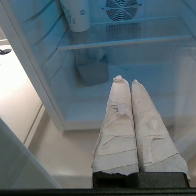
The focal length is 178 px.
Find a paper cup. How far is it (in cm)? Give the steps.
Location: (75, 15)
Edges: (65, 16), (89, 14)
Apparent span = sqrt((89 - 65)**2 + (16 - 14)**2) = 24 px
Real span ~ 5.6 cm
Distance from the camera = focal length * real span / apparent span = 178 * 5.6 / 24 = 41.5 cm
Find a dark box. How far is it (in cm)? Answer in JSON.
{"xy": [92, 72], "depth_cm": 49.1}
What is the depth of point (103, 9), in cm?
46.1
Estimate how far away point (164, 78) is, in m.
0.51
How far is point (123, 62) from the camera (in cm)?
56.4
